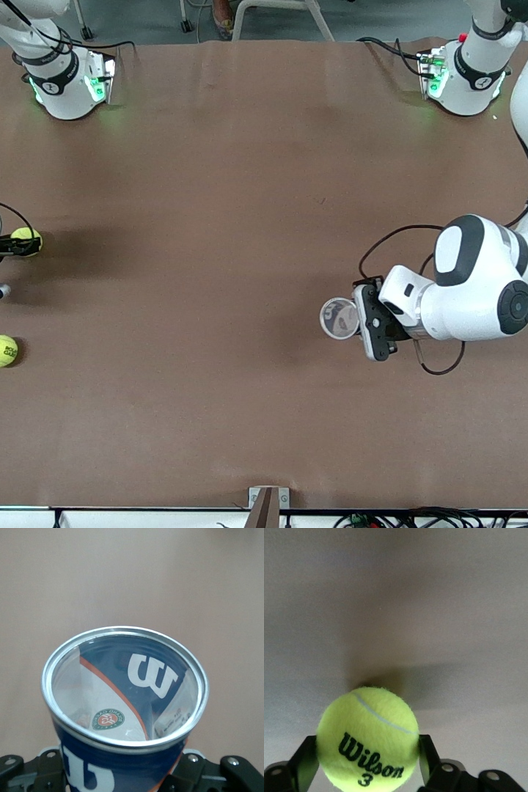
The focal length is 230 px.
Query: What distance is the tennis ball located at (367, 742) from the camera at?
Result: 4.9 inches
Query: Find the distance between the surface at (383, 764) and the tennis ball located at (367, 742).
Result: 0.6 inches
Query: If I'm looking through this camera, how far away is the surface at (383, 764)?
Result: 4.9 inches
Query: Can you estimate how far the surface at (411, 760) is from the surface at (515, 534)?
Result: 5.0 inches
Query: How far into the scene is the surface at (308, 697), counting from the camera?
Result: 7.0 inches
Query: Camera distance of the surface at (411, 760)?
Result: 5.4 inches
